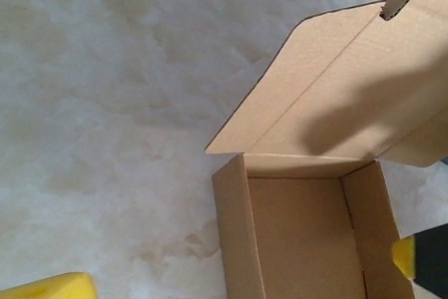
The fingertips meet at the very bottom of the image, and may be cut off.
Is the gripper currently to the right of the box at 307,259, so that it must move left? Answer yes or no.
No
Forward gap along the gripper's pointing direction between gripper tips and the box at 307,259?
About 0.204 m
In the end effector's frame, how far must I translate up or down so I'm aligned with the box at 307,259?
0.168 m down
